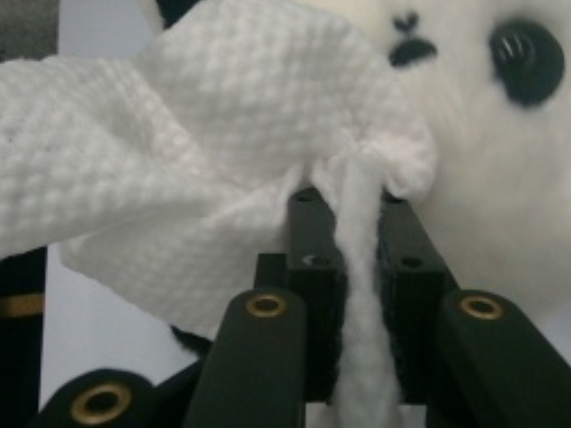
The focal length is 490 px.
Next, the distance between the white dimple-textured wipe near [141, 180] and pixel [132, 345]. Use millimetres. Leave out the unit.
100
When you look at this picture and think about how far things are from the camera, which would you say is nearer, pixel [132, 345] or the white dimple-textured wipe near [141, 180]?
white dimple-textured wipe near [141, 180]
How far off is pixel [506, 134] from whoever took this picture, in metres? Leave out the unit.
0.118
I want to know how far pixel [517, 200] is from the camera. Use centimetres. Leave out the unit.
10.5
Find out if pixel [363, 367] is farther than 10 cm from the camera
No.
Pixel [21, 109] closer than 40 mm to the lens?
No.
